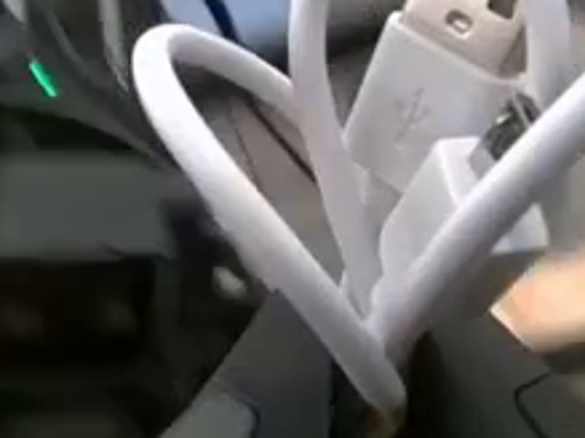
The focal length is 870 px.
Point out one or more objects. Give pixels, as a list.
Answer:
- white USB-C cable [410, 81]

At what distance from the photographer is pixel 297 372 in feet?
0.256

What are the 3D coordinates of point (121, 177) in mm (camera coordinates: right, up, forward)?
(-39, 10, 196)

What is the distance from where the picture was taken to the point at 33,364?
0.646ft

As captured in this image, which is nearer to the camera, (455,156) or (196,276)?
(455,156)

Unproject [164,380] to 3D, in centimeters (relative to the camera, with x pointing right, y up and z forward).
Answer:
(-3.0, -3.8, 20.5)

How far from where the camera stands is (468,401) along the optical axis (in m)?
0.074

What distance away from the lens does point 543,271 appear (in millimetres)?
619

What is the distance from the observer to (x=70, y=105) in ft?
0.806

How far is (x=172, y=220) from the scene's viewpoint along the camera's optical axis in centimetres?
19.1

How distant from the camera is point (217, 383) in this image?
76 millimetres

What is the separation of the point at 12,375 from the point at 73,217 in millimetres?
41

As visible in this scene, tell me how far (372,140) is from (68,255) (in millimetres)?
96

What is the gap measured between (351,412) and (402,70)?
38 millimetres

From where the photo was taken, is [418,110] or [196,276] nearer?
[418,110]

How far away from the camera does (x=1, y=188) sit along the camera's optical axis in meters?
0.187
